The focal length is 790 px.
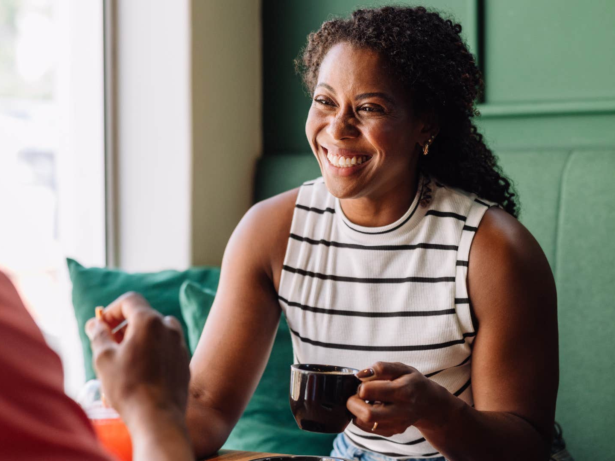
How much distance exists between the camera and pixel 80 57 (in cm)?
264

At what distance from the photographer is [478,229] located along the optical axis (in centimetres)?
144

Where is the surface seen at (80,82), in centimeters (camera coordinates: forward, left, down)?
(265, 77, -50)

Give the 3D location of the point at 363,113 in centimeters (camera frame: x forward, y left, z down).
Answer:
(149, -11, -22)

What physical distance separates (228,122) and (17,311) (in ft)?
7.26

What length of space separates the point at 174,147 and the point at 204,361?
47.4 inches

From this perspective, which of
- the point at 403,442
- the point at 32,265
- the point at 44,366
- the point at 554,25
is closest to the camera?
the point at 44,366

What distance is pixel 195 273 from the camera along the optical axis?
2.21 m

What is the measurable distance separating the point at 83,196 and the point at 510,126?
1.42m

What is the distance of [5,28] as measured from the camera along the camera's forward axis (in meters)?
2.42

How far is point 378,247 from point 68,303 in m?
1.52

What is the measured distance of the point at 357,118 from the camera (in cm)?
149

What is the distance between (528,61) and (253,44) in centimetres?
96

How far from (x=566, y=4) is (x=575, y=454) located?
119 cm

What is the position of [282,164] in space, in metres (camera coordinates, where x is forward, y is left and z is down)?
(2.57, 0.08, -0.22)

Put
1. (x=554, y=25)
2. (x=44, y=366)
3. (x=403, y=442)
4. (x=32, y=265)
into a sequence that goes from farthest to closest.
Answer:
1. (x=32, y=265)
2. (x=554, y=25)
3. (x=403, y=442)
4. (x=44, y=366)

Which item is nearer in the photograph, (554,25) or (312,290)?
(312,290)

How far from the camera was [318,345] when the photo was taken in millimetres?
1474

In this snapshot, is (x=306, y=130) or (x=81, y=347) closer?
(x=306, y=130)

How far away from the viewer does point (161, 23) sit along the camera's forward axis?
8.23 ft

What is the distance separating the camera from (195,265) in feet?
8.44

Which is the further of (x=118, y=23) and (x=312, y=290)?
(x=118, y=23)

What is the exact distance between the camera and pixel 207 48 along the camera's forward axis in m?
2.54
